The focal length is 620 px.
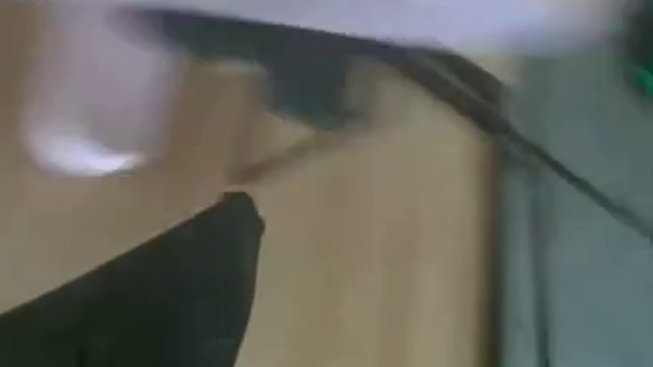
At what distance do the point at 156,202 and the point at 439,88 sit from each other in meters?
0.39

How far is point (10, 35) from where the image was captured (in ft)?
1.53

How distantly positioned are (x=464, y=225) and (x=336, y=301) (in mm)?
220

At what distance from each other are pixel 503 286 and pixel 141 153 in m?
0.44

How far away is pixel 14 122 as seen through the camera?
1.485 ft

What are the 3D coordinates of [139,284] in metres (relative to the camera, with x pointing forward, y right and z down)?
(0.076, -0.021, 0.011)

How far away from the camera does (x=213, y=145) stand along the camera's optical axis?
54.4 centimetres

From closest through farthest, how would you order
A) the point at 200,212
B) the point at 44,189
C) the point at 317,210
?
1. the point at 200,212
2. the point at 44,189
3. the point at 317,210

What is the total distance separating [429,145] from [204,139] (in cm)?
29.4

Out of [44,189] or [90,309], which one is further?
[44,189]

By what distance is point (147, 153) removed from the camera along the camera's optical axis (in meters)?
0.51

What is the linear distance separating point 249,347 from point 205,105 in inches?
8.11

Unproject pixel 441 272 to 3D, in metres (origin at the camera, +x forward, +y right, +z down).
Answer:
(0.672, 0.128, 0.097)

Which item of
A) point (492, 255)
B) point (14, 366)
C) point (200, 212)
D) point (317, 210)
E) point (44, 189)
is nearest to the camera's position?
point (14, 366)

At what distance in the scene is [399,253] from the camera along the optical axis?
2.107 feet

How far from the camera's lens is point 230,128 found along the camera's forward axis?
1.836ft

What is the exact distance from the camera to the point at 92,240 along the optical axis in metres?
0.46

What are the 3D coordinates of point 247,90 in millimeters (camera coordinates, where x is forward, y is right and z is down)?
(584, -72, -89)

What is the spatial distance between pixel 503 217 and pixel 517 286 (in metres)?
0.09

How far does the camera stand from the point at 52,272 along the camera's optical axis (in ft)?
1.44

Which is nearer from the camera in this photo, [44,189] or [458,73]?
[44,189]

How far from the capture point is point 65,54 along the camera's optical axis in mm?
480

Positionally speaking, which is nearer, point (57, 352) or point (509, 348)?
point (57, 352)
